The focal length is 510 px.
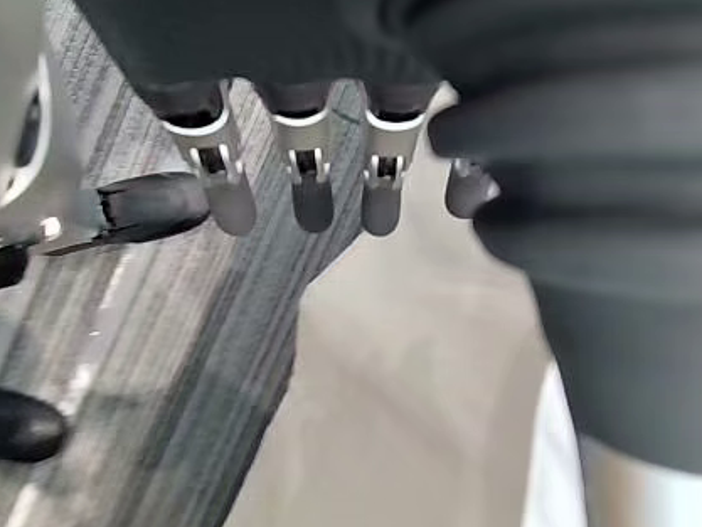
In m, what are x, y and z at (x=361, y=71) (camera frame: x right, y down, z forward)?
(0.002, -0.033, 0.089)

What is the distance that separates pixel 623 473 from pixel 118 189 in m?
0.57

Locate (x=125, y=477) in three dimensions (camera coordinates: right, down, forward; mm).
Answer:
(-264, 250, 596)

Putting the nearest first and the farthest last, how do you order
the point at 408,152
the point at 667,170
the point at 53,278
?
the point at 667,170, the point at 408,152, the point at 53,278

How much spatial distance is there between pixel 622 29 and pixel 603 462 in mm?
54

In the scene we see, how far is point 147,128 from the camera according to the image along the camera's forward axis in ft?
1.88

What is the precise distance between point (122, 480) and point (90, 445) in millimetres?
58

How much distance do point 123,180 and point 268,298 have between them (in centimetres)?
21.2

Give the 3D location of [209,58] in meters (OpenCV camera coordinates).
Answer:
(-0.024, -0.035, 0.087)

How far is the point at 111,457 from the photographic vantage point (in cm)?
58.8

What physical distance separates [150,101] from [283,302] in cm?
52.5

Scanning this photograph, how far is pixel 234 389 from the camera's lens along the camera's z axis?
24.67 inches

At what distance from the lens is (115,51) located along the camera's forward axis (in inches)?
3.49

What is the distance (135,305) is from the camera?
1.898 feet

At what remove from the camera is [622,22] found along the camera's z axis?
0.159ft

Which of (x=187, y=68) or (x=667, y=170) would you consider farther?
(x=187, y=68)

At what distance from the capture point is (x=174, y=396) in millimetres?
603

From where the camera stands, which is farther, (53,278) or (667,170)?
(53,278)

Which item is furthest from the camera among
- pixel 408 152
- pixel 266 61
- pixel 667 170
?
pixel 408 152

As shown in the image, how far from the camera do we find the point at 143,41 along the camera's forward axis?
0.08 meters

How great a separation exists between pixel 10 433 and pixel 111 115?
1.169 feet

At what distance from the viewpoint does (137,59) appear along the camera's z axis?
89 millimetres
